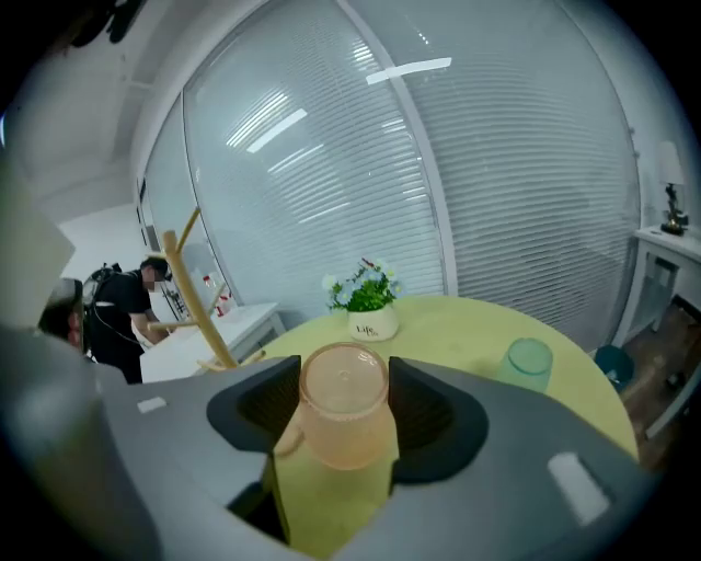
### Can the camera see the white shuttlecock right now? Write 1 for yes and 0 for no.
0

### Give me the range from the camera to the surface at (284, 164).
51.3 cm

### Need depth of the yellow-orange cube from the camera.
This photo doesn't show any yellow-orange cube.

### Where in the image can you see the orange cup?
(345, 413)

